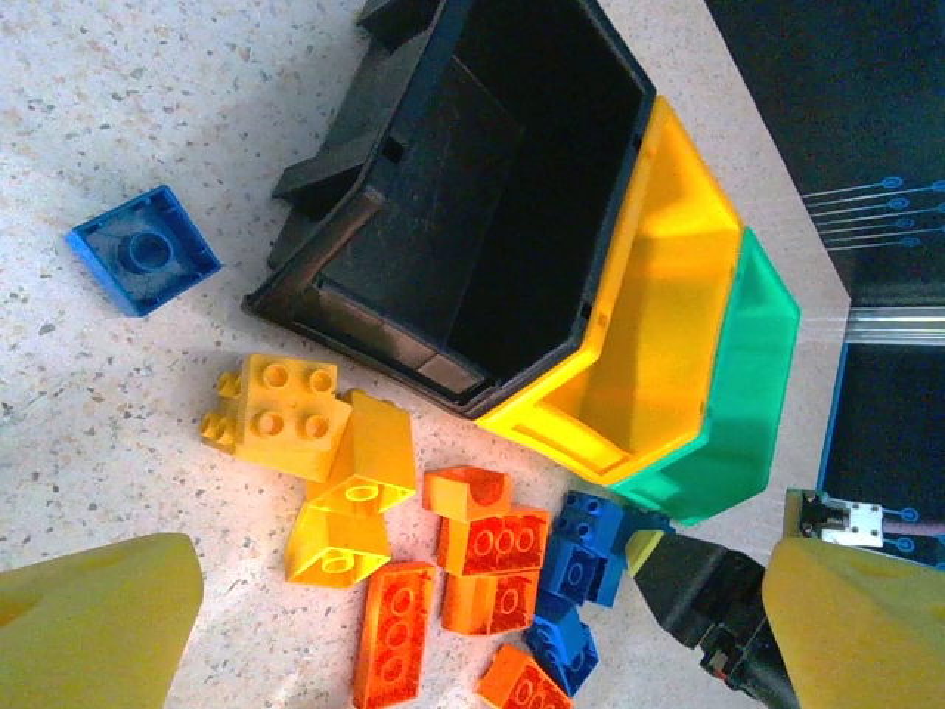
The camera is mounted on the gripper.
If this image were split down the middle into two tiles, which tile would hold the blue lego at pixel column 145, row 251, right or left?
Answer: left
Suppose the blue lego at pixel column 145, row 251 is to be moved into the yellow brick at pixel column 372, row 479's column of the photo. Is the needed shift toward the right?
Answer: yes
